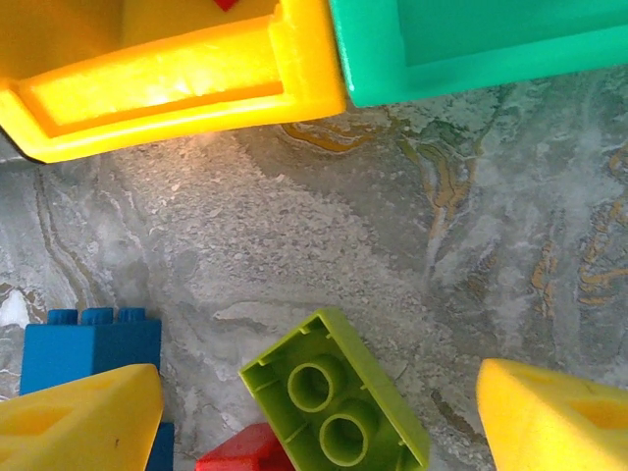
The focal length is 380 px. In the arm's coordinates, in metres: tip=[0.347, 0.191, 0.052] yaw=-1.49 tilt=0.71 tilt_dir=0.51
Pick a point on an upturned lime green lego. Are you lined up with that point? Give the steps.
Upturned lime green lego: pixel (334, 392)
Going straight down, the gripper lands at: (337, 372)
Gap right in the image ≈ 0.000 m
Gap up in the image ≈ -0.005 m
Image right, in the arm's axes = (cos(yaw), sin(yaw)) = (cos(-1.49), sin(-1.49)) = (0.081, -0.997)
Image up, in the arm's axes = (-sin(yaw), cos(yaw)) = (0.997, 0.081)
Move = gap right × image right + gap up × image up = 0.000 × (0.081, -0.997) + (-0.005) × (0.997, 0.081) = (-0.005, 0.000) m
Target = tip + move = (0.347, 0.191) + (-0.005, 0.000) = (0.342, 0.191) m
Length of the move = √((-0.005)² + 0.000²) = 0.005 m
Lined up (within 0.02 m)? 0.005 < 0.02, so yes
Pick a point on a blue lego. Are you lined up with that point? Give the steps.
Blue lego: pixel (89, 348)
Going straight down, the gripper lands at: (337, 372)
Gap right in the image ≈ -0.078 m
Gap up in the image ≈ 0.006 m
Image right, in the arm's axes = (cos(yaw), sin(yaw)) = (cos(-1.49), sin(-1.49)) = (0.081, -0.997)
Image up, in the arm's axes = (-sin(yaw), cos(yaw)) = (0.997, 0.081)
Move = gap right × image right + gap up × image up = -0.078 × (0.081, -0.997) + 0.006 × (0.997, 0.081) = (0.000, 0.078) m
Target = tip + move = (0.347, 0.191) + (0.000, 0.078) = (0.347, 0.269) m
Length of the move = √(0.000² + 0.078²) = 0.078 m
Lined up (within 0.02 m)? 0.078 ≥ 0.02, so no
